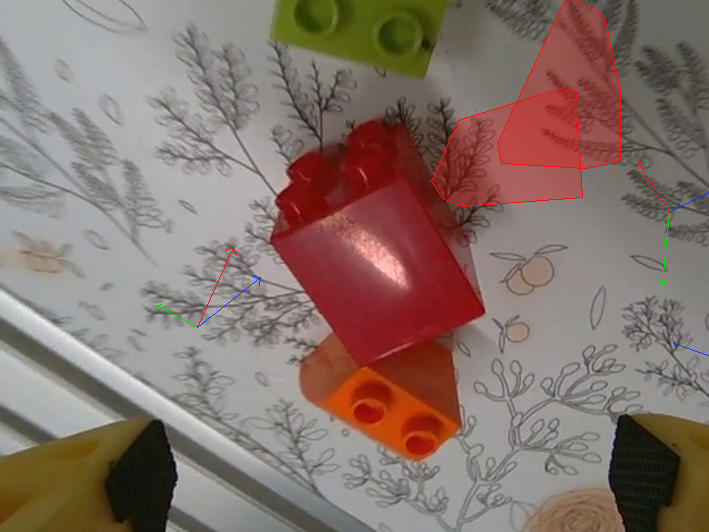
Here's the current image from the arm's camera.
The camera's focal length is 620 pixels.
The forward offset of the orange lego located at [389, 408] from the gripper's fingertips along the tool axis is 2 inches.
